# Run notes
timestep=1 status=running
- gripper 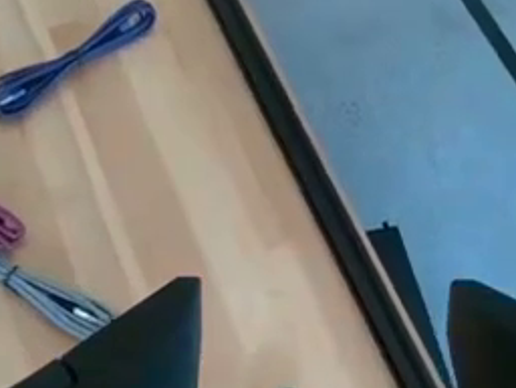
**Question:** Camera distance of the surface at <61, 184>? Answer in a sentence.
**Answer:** The camera is 49.5cm from the surface at <61, 184>.

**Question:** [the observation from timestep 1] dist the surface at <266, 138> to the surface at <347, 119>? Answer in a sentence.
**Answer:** They're about 112.7cm apart.

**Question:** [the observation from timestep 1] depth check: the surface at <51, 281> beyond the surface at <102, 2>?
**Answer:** Nope

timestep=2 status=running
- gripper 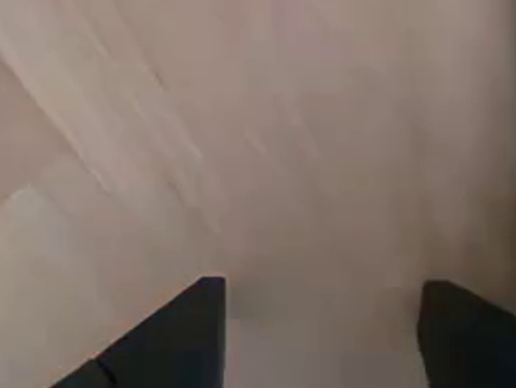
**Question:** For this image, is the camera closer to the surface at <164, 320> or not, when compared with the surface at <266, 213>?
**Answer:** Yep

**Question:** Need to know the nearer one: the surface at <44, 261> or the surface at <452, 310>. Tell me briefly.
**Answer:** the surface at <452, 310>

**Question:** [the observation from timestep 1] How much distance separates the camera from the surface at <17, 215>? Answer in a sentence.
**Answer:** It's 47.6cm away.

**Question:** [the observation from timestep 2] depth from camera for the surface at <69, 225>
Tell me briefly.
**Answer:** Roughly 11.5cm from the viewpoint.

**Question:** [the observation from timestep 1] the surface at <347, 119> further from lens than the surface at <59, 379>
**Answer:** Yep

